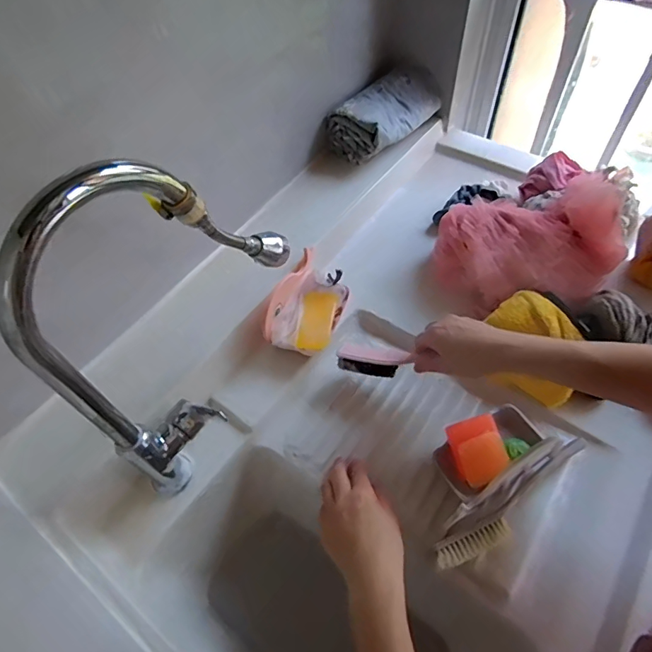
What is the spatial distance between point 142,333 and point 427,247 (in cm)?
46.5

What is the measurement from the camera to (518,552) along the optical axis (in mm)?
501

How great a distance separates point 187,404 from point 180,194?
25.3cm

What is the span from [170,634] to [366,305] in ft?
1.525

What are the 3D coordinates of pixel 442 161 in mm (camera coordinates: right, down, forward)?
(220, -311, 862)

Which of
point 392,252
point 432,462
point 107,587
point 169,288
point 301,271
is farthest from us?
point 392,252

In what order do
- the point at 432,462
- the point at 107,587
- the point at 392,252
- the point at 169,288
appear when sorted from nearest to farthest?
the point at 107,587
the point at 432,462
the point at 169,288
the point at 392,252

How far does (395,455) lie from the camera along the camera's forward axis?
560 millimetres

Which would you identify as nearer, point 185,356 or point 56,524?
point 56,524

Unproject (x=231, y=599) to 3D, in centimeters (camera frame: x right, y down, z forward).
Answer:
(-13.1, 37.9, 63.1)

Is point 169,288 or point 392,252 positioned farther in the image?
point 392,252

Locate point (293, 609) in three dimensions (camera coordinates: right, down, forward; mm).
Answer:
(-46, 401, 644)

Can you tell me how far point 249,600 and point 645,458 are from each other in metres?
0.544

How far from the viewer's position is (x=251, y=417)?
0.604 metres

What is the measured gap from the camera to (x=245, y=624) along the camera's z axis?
2.043 ft

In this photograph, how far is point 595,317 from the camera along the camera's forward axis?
60.5 centimetres

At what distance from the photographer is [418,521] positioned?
537mm

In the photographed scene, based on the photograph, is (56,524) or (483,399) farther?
(483,399)

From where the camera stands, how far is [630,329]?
1.921ft

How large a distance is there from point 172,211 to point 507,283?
0.454m

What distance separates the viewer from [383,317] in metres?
0.679

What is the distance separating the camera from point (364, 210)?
0.807 m

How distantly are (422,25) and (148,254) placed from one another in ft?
1.973
